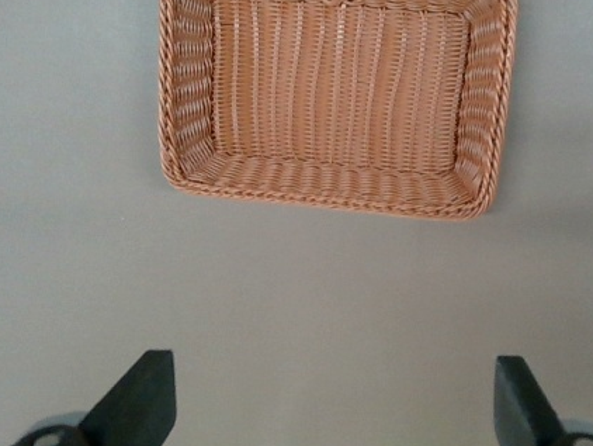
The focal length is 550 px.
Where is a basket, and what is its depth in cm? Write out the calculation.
Location: (329, 80)
Edge pixels: (160, 65), (506, 98)
Span in the image = sqrt((506 - 160)**2 + (98 - 65)**2) = 348 px
Physical span ~ 34.5 cm
Distance = focal length * physical span / span in the image = 550 * 34.5 / 348 = 54.5 cm
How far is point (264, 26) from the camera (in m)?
0.586
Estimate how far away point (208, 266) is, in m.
0.645
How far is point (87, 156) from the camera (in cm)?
62.3
